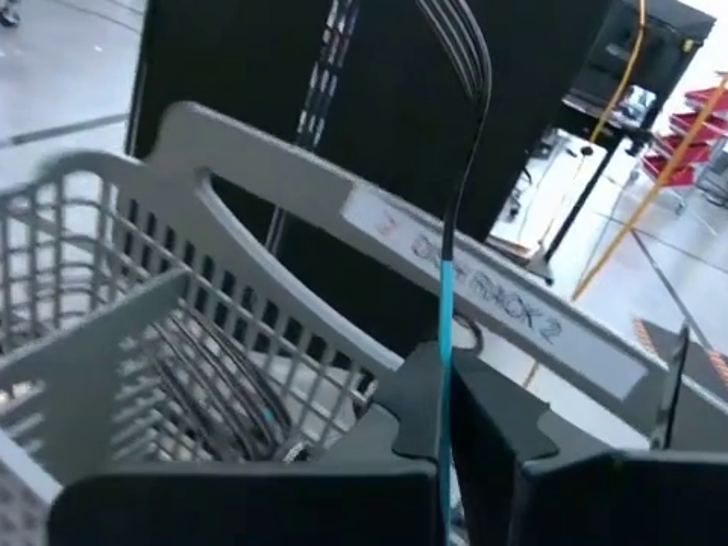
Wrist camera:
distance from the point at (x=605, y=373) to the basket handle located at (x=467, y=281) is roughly 4.6 centimetres
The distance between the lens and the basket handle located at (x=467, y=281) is 14.3 centimetres.
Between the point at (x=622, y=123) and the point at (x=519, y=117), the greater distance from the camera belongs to the point at (x=622, y=123).
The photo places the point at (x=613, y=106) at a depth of 217.4 centimetres.
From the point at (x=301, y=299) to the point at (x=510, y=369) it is 196.8 centimetres.
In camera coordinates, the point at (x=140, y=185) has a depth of 20.3 centimetres.
